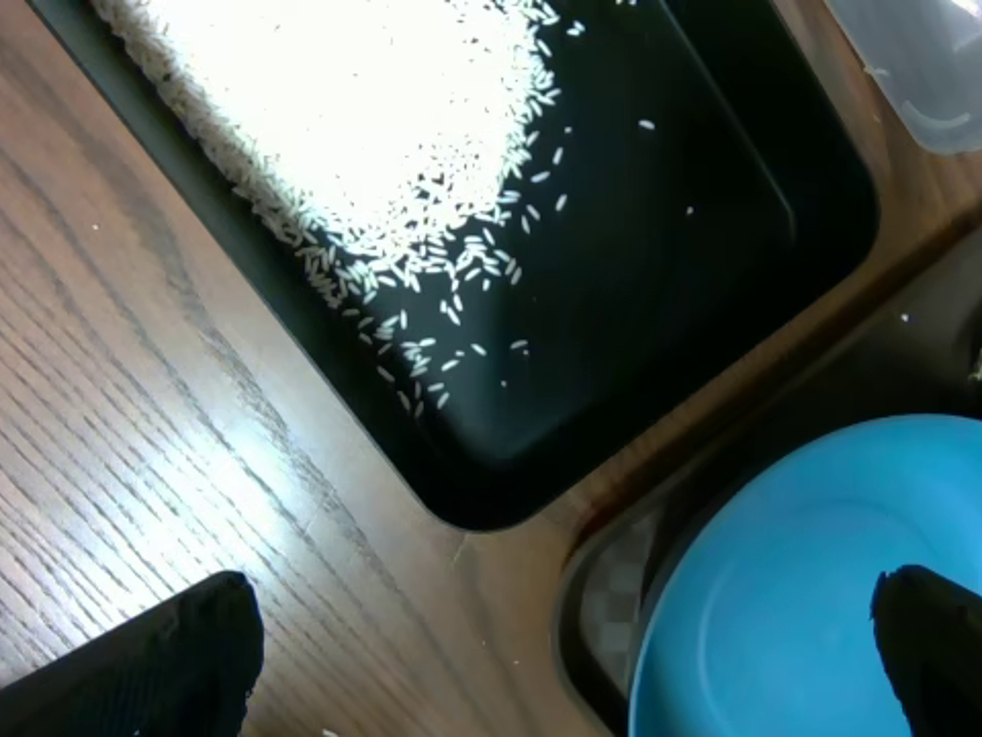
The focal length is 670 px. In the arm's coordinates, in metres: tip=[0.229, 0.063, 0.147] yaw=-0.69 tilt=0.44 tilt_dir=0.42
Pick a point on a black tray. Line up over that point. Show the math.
Black tray: at (655, 289)
Spot straight below the gripper: (476, 432)
Gap right in the picture: about 0.067 m
Gap up in the picture: about 0.054 m
Picture right, in the arm's axes = (cos(yaw), sin(yaw)) = (cos(-0.69), sin(-0.69)) = (0.771, -0.637)
Picture up, in the arm's axes = (-sin(yaw), cos(yaw)) = (0.637, 0.771)
Move = gap right * picture right + gap up * picture up = 0.067 * (0.771, -0.637) + 0.054 * (0.637, 0.771) = (0.086, -0.001) m
Target = tip + move = (0.229, 0.063) + (0.086, -0.001) = (0.315, 0.062) m
Length of the move = sqrt(0.086^2 + (-0.001)^2) = 0.086 m
Lined up before the move (within 0.02 m)? 0.086 >= 0.02, so no
